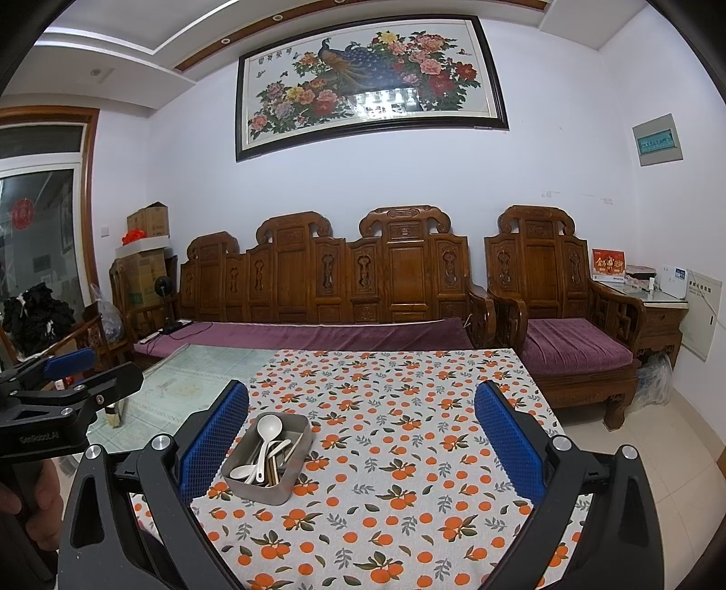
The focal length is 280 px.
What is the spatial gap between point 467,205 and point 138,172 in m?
2.893

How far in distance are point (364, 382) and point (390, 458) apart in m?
0.302

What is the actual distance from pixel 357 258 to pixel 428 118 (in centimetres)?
96.3

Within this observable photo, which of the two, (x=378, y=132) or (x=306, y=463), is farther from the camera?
(x=378, y=132)

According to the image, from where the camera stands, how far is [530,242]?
4.457 feet

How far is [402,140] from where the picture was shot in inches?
56.20

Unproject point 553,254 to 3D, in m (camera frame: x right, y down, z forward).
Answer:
(1.114, -0.303, 1.326)

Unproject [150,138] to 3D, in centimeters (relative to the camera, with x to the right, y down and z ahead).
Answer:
(-205.9, -164.7, 176.6)

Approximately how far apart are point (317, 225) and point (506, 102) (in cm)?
145.2

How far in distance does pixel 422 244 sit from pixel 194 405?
4.402 feet

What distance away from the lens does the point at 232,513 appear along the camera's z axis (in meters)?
0.341

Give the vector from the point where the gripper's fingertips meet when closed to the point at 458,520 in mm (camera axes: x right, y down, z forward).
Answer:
(149, 292, 187)

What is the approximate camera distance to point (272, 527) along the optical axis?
0.325m

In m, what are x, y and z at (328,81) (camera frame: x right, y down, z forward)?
(-0.212, -1.463, 1.374)

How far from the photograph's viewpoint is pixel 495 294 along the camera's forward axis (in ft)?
3.750

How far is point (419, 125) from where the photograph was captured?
1370 millimetres

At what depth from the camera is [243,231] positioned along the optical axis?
1.785m

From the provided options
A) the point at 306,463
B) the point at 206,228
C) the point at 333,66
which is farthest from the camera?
the point at 206,228

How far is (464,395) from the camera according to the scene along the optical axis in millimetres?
653

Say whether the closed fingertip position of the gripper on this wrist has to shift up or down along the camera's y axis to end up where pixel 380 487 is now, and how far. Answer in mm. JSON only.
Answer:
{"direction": "down", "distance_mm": 276}

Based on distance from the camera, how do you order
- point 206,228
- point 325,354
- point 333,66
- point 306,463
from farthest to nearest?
point 206,228
point 333,66
point 325,354
point 306,463

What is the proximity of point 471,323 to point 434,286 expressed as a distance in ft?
1.050

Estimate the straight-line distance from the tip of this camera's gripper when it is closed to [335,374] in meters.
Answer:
0.716

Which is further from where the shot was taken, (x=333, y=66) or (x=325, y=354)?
(x=333, y=66)

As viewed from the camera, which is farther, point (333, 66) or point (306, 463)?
point (333, 66)

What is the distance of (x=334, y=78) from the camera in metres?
1.362

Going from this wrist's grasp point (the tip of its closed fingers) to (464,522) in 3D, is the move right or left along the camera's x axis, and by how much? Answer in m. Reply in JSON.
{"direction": "right", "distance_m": 0.157}
